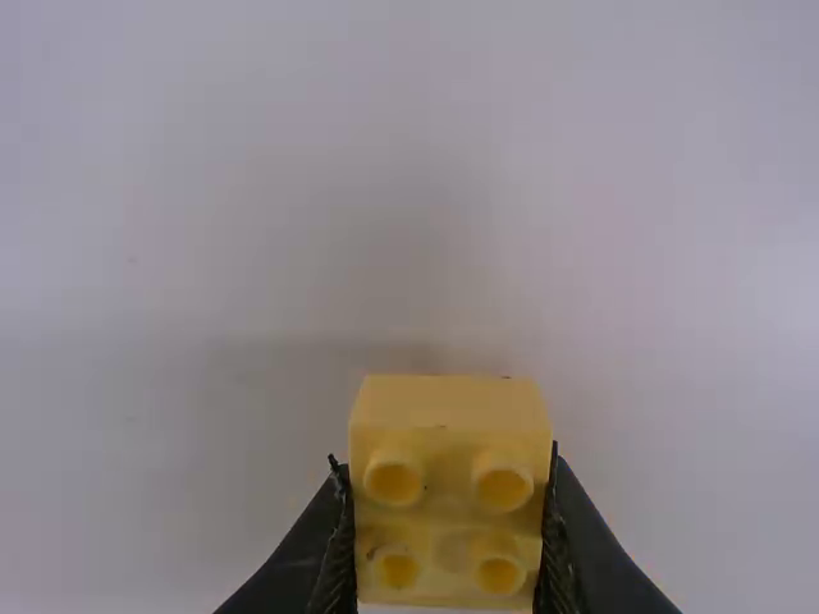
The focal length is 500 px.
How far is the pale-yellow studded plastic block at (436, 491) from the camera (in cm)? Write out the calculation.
True span ≈ 3.1 cm
Opposite edges: (353, 489), (543, 494)
Span in the image = sqrt((543 - 353)^2 + (494 - 489)^2) = 190 px
Distance = focal length * true span / span in the image = 500 * 3.1 / 190 = 8.2 cm
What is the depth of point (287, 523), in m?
0.120
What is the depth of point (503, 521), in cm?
8.1
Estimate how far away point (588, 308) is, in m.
0.112
